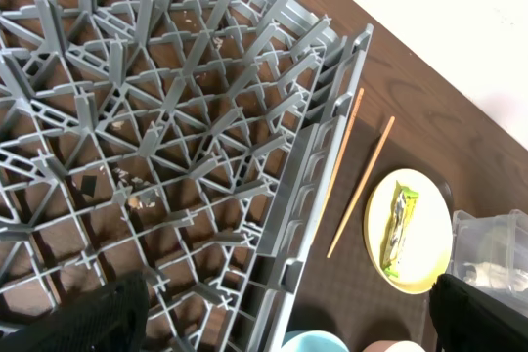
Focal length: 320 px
Query: Give the straight-line distance between the light blue bowl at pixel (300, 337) and the tool tip. (in meters)
Result: 0.286 meters
